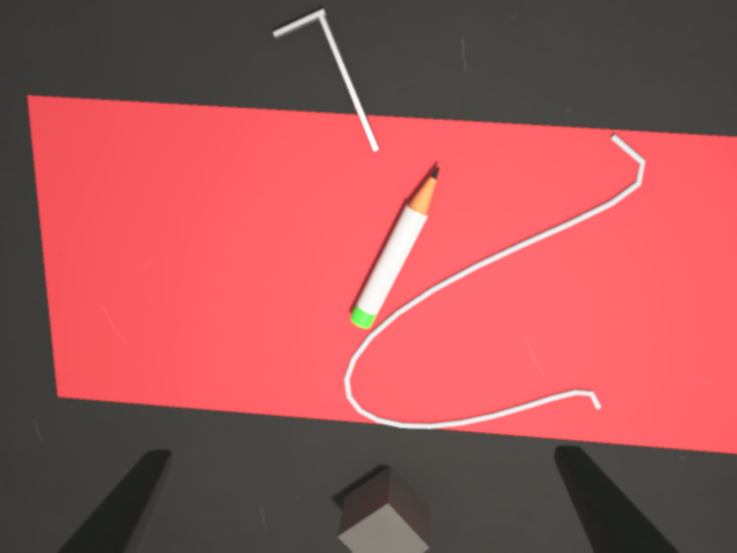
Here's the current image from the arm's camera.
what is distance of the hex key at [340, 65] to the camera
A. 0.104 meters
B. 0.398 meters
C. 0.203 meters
B.
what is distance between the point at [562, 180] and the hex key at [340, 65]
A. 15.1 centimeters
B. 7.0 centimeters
A.
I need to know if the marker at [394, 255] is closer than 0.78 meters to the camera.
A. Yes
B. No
A.
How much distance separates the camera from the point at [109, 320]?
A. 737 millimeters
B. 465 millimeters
B.
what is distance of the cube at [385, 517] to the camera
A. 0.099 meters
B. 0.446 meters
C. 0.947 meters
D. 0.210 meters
B.
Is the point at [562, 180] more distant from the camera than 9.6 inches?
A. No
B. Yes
B.
